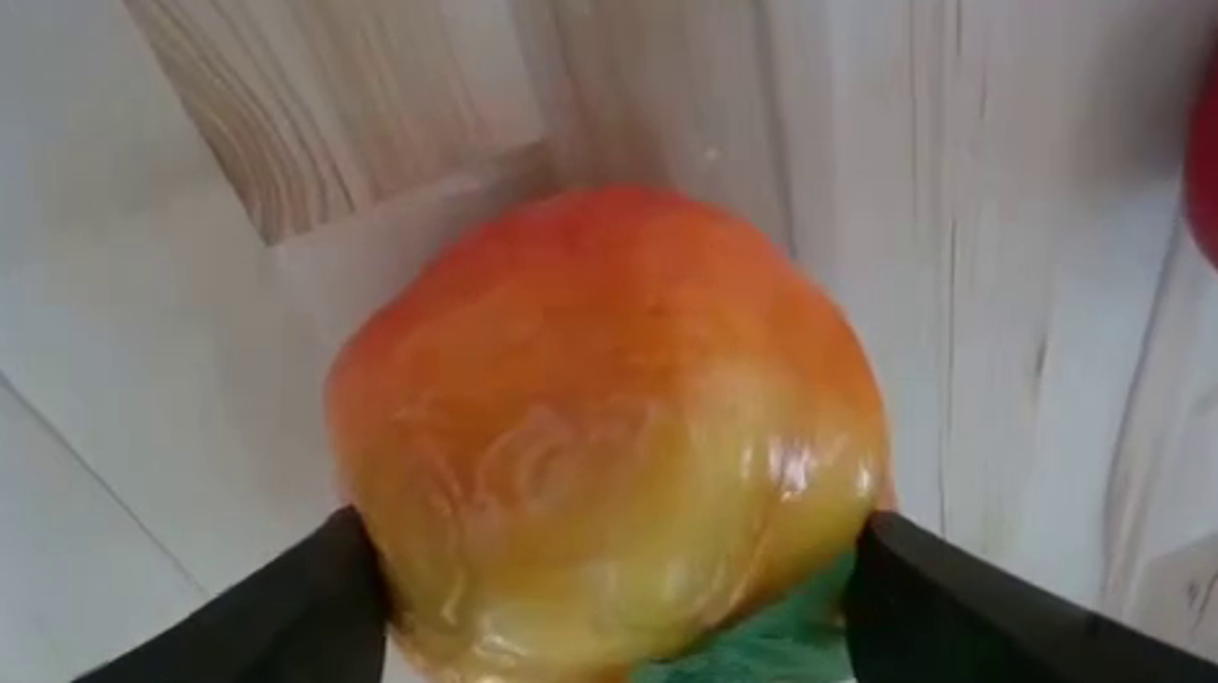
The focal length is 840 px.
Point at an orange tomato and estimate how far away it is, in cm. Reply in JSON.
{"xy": [598, 461], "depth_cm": 8.7}
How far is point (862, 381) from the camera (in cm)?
9.8
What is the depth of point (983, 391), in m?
0.170
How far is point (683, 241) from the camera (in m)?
0.097
